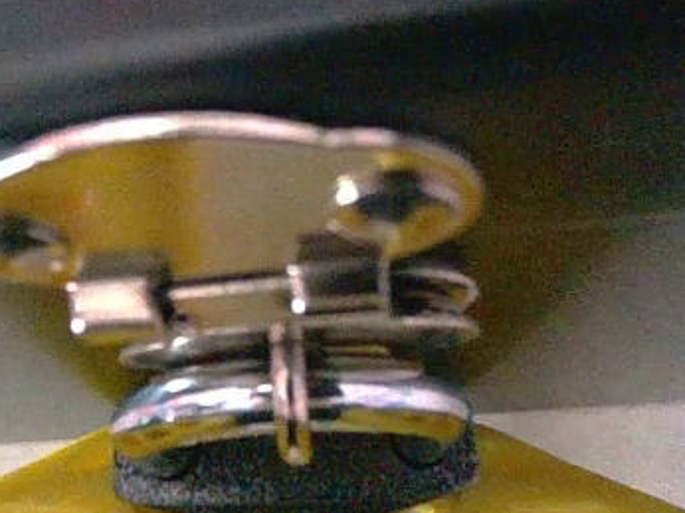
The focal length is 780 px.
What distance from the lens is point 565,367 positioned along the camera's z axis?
8.5cm

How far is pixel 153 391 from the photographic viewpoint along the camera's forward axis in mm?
65

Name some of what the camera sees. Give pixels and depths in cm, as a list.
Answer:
- small silvery padlock [290,401]: 6.0 cm

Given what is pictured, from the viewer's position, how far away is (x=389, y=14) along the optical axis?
0.039 metres

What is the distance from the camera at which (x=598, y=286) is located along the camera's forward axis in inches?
2.58

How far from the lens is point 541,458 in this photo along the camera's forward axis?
3.35 inches

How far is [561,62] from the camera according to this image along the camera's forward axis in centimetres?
4.0

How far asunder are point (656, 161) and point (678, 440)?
0.060 meters

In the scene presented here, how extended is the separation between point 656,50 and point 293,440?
3.7cm

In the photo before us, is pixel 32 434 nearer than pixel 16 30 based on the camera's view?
No

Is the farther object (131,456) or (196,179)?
(131,456)

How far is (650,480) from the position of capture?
3.81 inches

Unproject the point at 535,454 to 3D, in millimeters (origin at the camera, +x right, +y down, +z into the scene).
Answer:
(20, 21, 86)

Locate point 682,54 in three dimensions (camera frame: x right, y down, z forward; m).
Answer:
(0.017, -0.010, 0.040)

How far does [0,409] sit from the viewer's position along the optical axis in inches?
3.50

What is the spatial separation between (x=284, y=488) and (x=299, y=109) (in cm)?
3.9
